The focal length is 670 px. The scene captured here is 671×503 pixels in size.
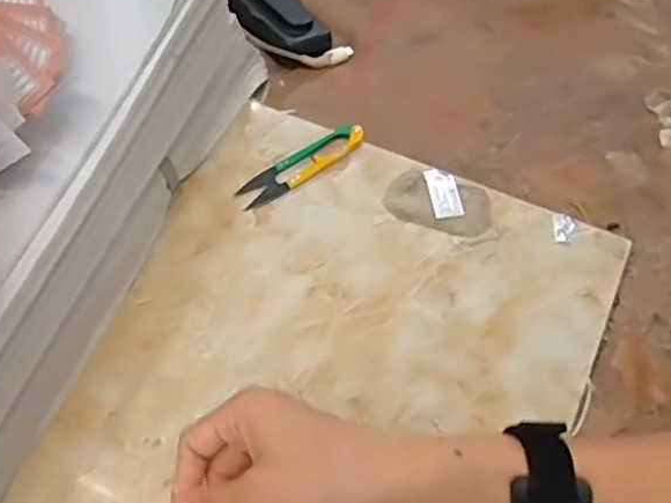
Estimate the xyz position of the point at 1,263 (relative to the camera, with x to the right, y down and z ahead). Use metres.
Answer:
(-0.180, 0.007, 0.350)

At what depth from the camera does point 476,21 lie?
580 mm

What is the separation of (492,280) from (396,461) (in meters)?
0.202

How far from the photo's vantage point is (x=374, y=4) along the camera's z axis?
591 mm

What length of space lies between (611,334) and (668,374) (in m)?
0.044

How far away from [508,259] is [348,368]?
0.136m

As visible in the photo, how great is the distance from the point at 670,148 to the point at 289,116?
11.32 inches

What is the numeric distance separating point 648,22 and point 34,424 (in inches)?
22.79

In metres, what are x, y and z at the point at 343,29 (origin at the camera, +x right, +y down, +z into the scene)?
(0.004, -0.185, 0.579)

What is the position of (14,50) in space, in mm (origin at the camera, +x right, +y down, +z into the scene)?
(-159, -99, 330)

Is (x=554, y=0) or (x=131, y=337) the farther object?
(x=554, y=0)

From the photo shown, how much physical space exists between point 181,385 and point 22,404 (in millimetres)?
97

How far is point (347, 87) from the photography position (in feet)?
1.801

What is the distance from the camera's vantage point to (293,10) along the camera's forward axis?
0.560m

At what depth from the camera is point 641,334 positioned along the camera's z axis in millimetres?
460

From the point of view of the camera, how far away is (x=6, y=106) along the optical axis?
325 mm

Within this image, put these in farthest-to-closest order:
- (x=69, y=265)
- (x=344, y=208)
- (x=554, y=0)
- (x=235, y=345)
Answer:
1. (x=554, y=0)
2. (x=344, y=208)
3. (x=235, y=345)
4. (x=69, y=265)

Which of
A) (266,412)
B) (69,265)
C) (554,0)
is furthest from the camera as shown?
(554,0)

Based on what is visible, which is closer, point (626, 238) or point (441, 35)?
point (626, 238)

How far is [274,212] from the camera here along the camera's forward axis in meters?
0.483

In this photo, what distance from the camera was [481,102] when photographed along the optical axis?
0.543 metres

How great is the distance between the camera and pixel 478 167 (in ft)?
1.707
